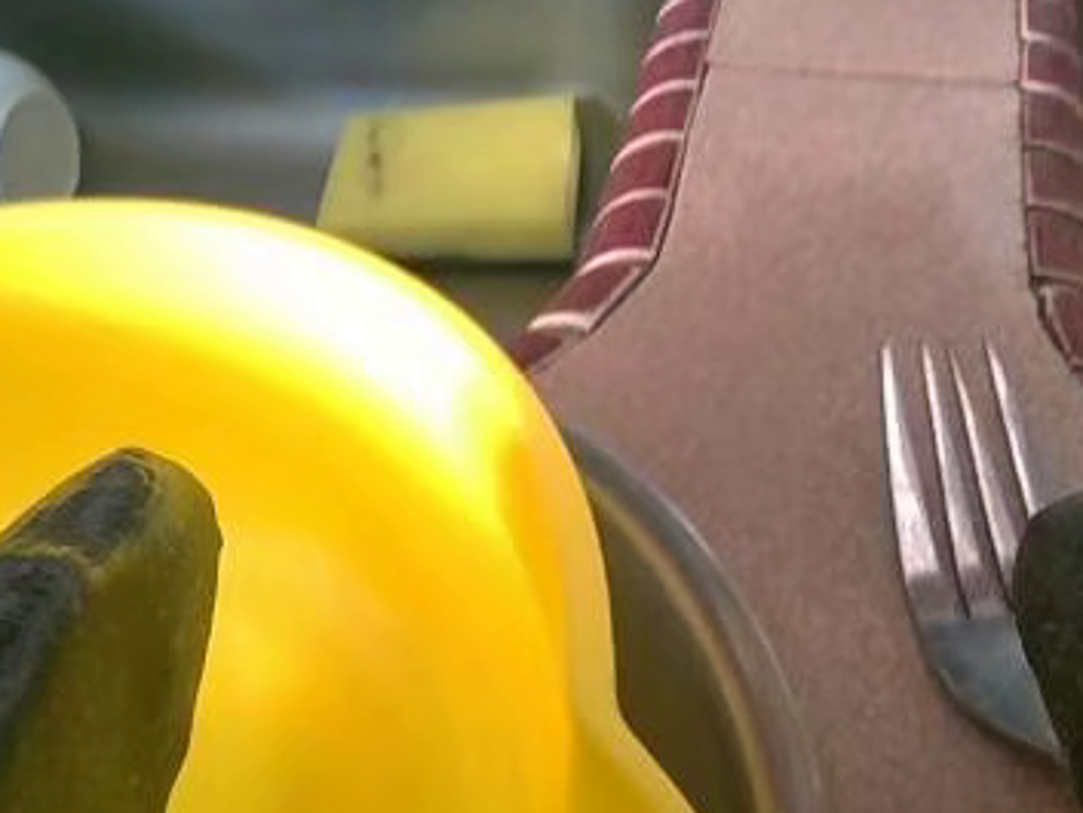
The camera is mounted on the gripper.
(1) I'd like to know the distance between the fork located at 958,581 and the yellow sponge located at 474,182. Measure in mm.
Solution: ~327 mm.
(2) Farther one, the yellow sponge or the fork?
Solution: The yellow sponge.
(3) If you measured the yellow sponge with a tape, what would you get along its longest side in mm?
Solution: ~95 mm.
